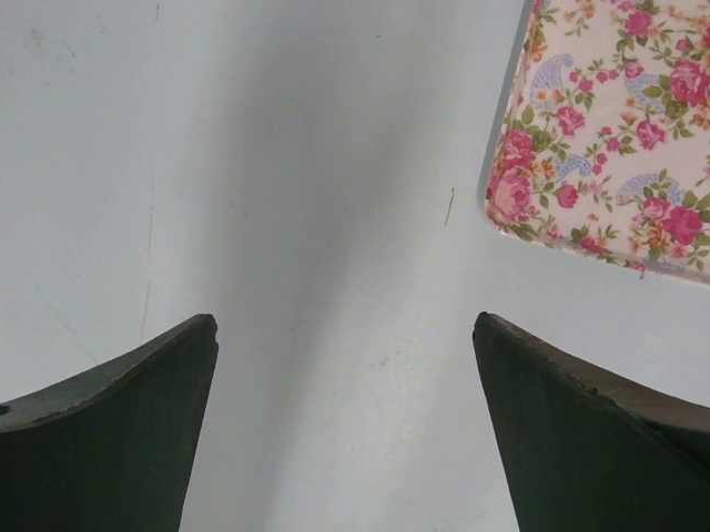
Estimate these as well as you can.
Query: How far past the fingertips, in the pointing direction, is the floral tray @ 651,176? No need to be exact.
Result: 0.17 m
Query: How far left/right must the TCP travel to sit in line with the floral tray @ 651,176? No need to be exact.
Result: 0.20 m right
